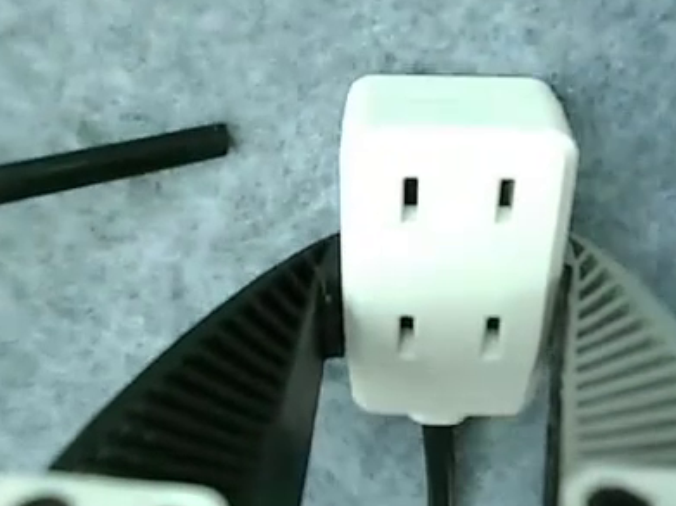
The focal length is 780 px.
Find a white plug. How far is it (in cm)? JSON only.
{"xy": [455, 164], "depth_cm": 9.3}
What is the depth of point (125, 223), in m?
0.12
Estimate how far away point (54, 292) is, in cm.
12.7
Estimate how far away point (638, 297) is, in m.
0.10
